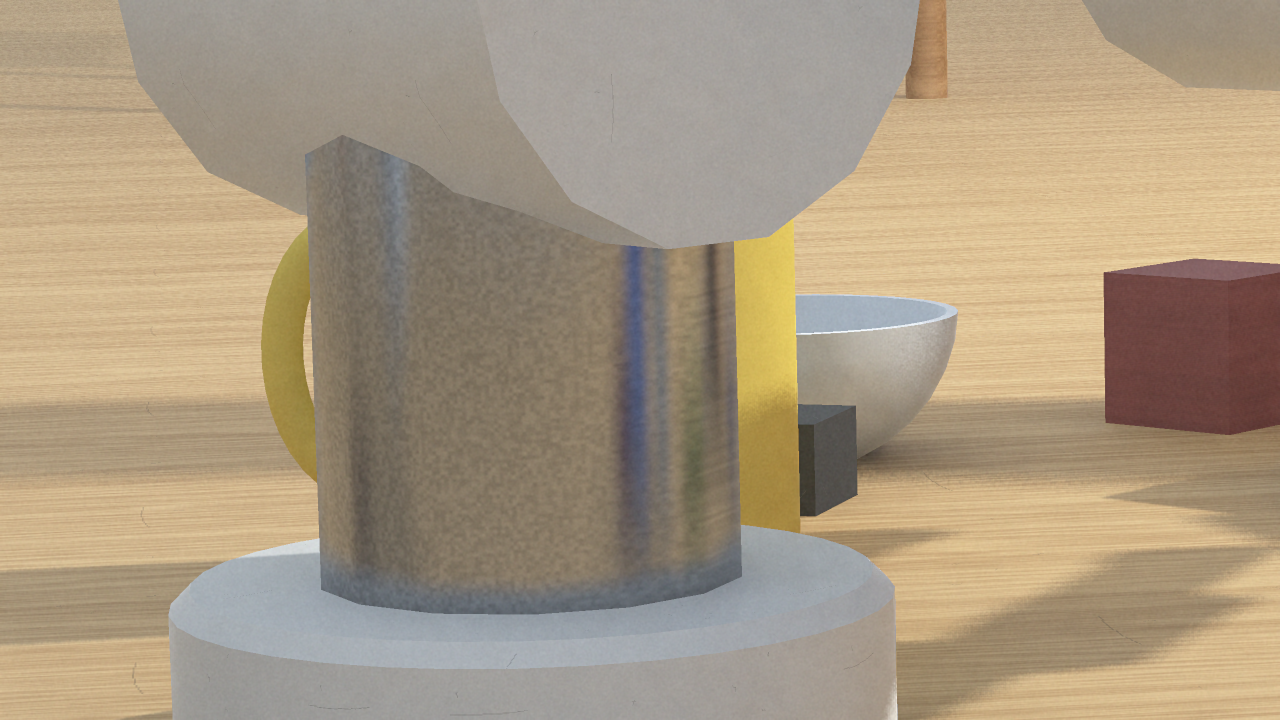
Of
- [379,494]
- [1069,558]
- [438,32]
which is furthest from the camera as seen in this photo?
[1069,558]

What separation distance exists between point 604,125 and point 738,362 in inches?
9.03

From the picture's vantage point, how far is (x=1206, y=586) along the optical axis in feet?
3.028

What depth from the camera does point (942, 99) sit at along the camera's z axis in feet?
8.757

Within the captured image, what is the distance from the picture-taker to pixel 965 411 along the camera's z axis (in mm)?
1215

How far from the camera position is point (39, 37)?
13.083 ft

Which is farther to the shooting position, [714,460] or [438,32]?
[714,460]

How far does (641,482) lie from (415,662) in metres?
0.057

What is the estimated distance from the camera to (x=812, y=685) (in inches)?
28.38

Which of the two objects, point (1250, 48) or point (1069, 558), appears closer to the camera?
point (1250, 48)

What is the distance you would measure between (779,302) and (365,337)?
21.6cm

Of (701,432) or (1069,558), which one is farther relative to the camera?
(1069,558)

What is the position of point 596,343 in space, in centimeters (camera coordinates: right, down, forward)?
(-0.8, -0.3, 72.2)

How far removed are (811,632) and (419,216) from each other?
0.335ft

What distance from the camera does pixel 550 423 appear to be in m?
0.722

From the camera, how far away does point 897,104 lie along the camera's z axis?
8.631 feet

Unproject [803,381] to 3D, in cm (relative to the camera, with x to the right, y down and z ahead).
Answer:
(4.4, 0.6, 108.6)

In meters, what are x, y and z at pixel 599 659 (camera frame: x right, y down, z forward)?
(-0.007, 0.052, 0.699)

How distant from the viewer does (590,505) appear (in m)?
0.725

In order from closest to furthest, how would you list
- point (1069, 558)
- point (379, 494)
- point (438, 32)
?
1. point (438, 32)
2. point (379, 494)
3. point (1069, 558)

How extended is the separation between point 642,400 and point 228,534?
0.322 metres

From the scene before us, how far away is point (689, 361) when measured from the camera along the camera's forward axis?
734mm

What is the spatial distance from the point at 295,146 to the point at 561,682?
117mm
